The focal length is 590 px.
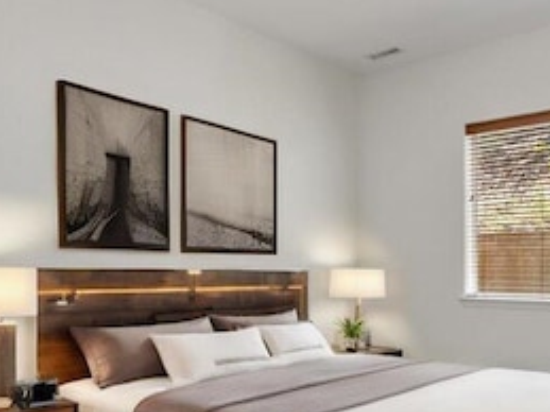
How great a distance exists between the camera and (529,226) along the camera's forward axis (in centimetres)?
451

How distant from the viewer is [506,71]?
15.5 feet

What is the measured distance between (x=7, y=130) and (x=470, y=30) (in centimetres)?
330

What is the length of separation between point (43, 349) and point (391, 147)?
341cm

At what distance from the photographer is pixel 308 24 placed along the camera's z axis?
4746 mm

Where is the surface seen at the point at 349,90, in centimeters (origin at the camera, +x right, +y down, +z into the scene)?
(74, -107, 577)

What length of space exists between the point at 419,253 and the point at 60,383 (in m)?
3.08

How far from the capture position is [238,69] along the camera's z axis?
15.7 ft

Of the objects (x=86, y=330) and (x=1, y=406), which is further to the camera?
(x=86, y=330)

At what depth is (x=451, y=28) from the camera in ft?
15.2

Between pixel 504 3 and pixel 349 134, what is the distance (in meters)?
1.94

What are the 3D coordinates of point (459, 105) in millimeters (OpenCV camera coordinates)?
(1595, -842, 5018)

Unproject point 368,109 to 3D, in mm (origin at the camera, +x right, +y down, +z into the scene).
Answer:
(926, -895, 5745)

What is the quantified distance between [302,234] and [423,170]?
122 centimetres

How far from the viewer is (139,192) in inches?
159

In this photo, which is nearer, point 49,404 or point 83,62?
point 49,404

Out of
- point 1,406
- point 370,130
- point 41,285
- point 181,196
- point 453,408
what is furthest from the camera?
point 370,130

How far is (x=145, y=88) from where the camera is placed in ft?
13.6

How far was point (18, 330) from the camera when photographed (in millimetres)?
3395

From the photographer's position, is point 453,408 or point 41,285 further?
point 41,285

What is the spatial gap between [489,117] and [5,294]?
3.72 metres

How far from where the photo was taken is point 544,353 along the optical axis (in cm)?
425

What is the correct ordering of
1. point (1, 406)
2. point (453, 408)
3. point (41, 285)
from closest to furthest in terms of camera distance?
point (453, 408) < point (1, 406) < point (41, 285)
